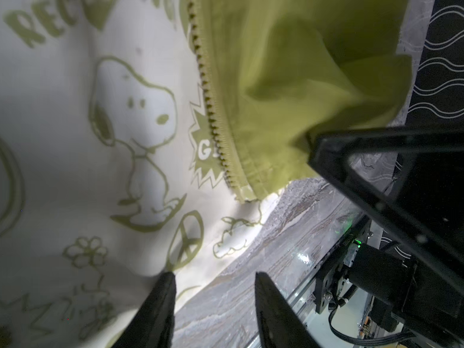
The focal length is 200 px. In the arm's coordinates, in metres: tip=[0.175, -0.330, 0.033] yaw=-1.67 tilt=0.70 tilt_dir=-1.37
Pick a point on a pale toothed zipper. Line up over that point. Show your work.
Pale toothed zipper: pixel (235, 177)
Spot straight below the gripper: (188, 256)
Offset right in the picture ≈ 0.028 m
Offset up in the picture ≈ 0.039 m
Picture right, in the arm's axes = (cos(yaw), sin(yaw)) = (cos(-1.67), sin(-1.67)) = (-0.099, -0.995)
Picture up, in the arm's axes = (-sin(yaw), cos(yaw)) = (0.995, -0.099)
Move = offset right * picture right + offset up * picture up = 0.028 * (-0.099, -0.995) + 0.039 * (0.995, -0.099) = (0.036, -0.032) m
Target = tip + move = (0.175, -0.330) + (0.036, -0.032) = (0.211, -0.362) m
Length of the move = sqrt(0.036^2 + (-0.032)^2) = 0.048 m
Lined up to begin with (within 0.02 m)? 0.048 >= 0.02, so no
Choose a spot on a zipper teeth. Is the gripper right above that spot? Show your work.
Zipper teeth: pixel (219, 135)
Spot straight below the gripper: (188, 256)
Offset right in the picture ≈ 0.019 m
Offset up in the picture ≈ 0.062 m
Picture right, in the arm's axes = (cos(yaw), sin(yaw)) = (cos(-1.67), sin(-1.67)) = (-0.099, -0.995)
Picture up, in the arm's axes = (-sin(yaw), cos(yaw)) = (0.995, -0.099)
Move = offset right * picture right + offset up * picture up = 0.019 * (-0.099, -0.995) + 0.062 * (0.995, -0.099) = (0.060, -0.025) m
Target = tip + move = (0.175, -0.330) + (0.060, -0.025) = (0.235, -0.355) m
Length of the move = sqrt(0.060^2 + (-0.025)^2) = 0.065 m
Lined up (within 0.02 m)? 0.065 >= 0.02, so no
